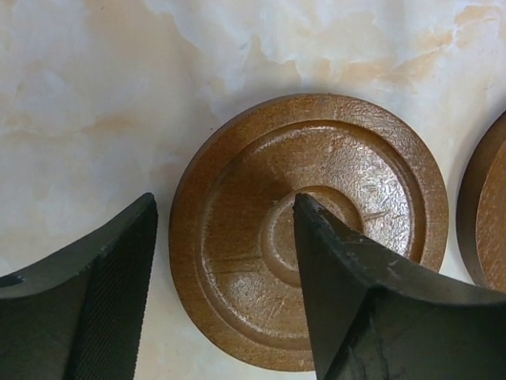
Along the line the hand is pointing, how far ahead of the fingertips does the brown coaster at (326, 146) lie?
about 1.8cm

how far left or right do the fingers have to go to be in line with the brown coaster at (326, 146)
right 3.7cm

